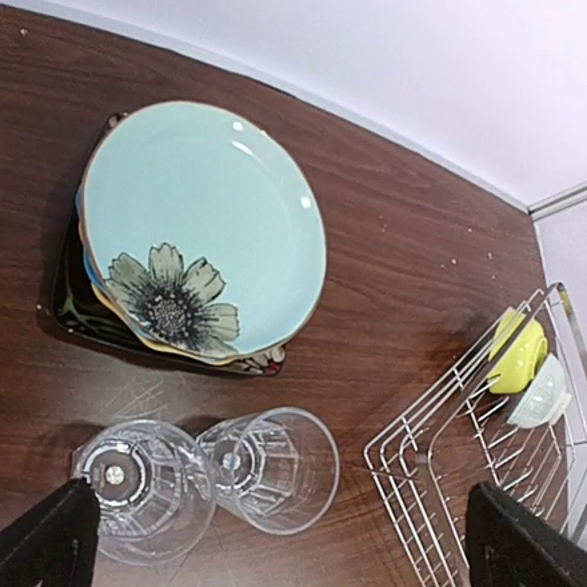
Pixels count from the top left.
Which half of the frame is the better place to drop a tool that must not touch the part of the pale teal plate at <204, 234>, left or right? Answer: right
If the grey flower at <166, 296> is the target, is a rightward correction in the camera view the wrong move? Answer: yes
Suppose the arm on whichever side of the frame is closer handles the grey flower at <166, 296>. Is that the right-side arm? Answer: no
